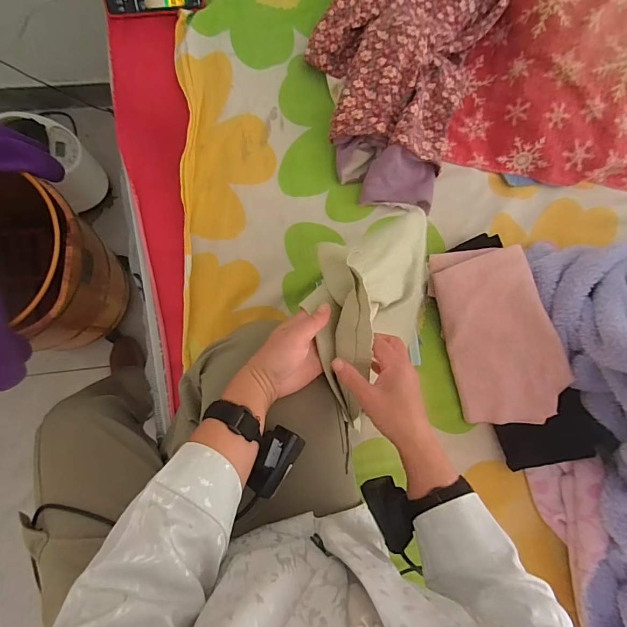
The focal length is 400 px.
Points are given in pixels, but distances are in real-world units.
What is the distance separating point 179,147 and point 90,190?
0.468 metres

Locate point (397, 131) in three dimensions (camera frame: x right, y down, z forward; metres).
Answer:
(0.118, -0.264, 0.603)

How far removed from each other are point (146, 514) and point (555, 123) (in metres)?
0.773

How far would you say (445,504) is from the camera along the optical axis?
35.7 cm

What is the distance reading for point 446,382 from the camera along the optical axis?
2.091ft

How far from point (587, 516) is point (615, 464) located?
90 mm

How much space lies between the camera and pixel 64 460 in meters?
0.475

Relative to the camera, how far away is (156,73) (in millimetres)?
621

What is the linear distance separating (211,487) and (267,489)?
3.13 inches

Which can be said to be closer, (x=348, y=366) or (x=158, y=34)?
(x=348, y=366)

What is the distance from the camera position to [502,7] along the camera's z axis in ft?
2.153

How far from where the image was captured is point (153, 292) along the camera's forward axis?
0.586 m

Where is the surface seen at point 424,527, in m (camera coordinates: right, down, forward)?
(0.101, 0.199, 0.368)

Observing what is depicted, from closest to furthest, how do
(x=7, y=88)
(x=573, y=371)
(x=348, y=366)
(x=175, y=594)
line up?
1. (x=175, y=594)
2. (x=348, y=366)
3. (x=573, y=371)
4. (x=7, y=88)

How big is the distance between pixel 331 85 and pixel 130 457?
0.635m

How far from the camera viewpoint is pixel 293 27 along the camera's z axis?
65.4cm

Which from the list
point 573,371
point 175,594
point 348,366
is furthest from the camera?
point 573,371

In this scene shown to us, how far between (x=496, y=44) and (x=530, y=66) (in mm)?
85

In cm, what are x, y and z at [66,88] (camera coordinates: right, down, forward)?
(-63.9, -57.9, 98.9)

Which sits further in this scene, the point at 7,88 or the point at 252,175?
the point at 7,88

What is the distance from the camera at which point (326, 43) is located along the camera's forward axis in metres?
0.619

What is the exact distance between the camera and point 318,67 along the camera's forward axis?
2.081 feet

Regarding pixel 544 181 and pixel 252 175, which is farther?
pixel 544 181
